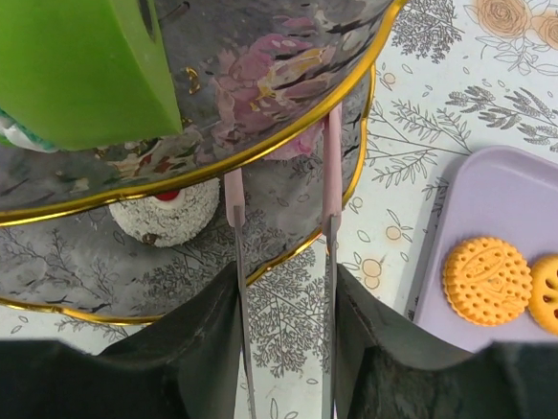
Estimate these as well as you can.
| depth reading for the spot at pixel (323, 209) (inches) | 6.0 |
| the spot at pixel (110, 30) camera range (inches) | 2.8 |
| the spot at pixel (177, 341) depth value (inches) | 3.1 |
| direct distance the spot at pixel (177, 341)–the spot at pixel (323, 209) (inches) | 3.4 |
| farther from lens, the spot at pixel (499, 257) or the spot at pixel (335, 70) | spot at pixel (499, 257) |
| the spot at pixel (438, 319) depth (inches) | 8.6 |
